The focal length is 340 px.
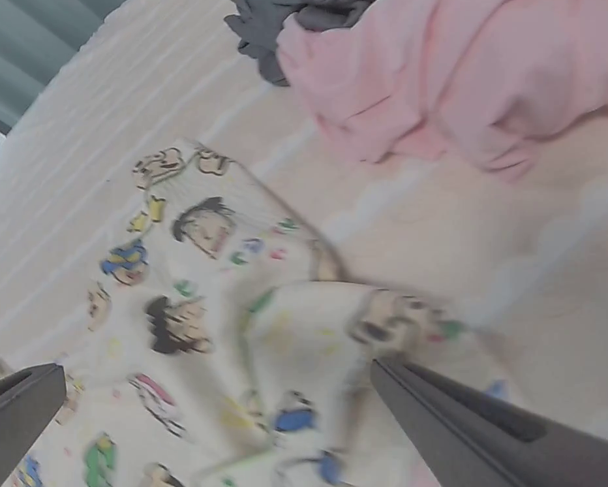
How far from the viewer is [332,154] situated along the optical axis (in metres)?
0.211

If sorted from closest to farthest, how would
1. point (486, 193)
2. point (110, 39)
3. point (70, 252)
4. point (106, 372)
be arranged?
point (486, 193) → point (106, 372) → point (70, 252) → point (110, 39)

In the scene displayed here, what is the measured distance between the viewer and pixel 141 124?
34.3cm

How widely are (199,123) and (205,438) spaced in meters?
0.256

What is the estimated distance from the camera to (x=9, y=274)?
37.1 cm

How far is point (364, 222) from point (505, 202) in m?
0.072

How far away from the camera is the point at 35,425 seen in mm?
65

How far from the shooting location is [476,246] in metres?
0.158

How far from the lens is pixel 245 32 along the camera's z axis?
0.286 meters

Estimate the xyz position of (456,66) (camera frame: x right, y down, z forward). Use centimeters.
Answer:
(7.3, -7.6, 14.1)

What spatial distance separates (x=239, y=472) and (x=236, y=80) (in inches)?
11.82

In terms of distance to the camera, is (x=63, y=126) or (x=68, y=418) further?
(x=63, y=126)

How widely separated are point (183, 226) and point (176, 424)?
12.3 centimetres

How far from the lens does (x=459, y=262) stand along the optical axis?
15.9 centimetres

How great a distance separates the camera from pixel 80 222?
0.322 m

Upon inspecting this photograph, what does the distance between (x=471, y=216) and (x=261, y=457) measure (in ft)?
0.491

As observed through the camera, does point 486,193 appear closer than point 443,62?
No

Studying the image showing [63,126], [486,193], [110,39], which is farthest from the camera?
[110,39]

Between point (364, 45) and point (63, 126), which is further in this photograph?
point (63, 126)

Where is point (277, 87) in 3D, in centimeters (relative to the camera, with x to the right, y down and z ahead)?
(-1.7, -12.5, 25.7)

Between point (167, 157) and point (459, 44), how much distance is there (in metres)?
0.219

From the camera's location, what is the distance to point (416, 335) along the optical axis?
132 mm

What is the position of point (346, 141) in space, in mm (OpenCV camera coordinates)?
(27, -59, 197)
